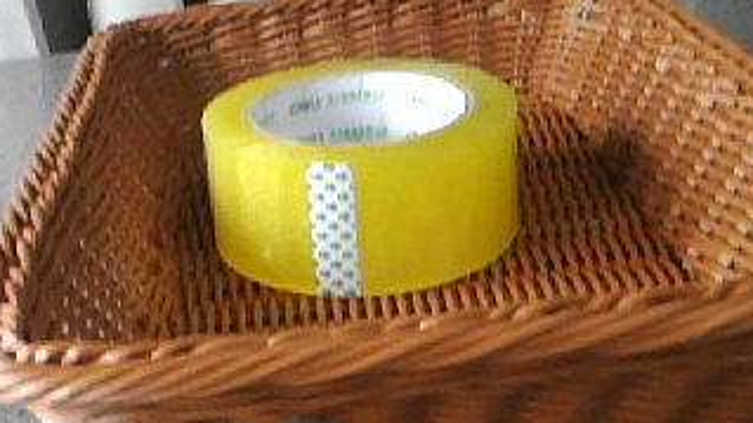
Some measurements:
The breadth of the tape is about 4.3 inches.
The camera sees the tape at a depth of 14.4 inches.
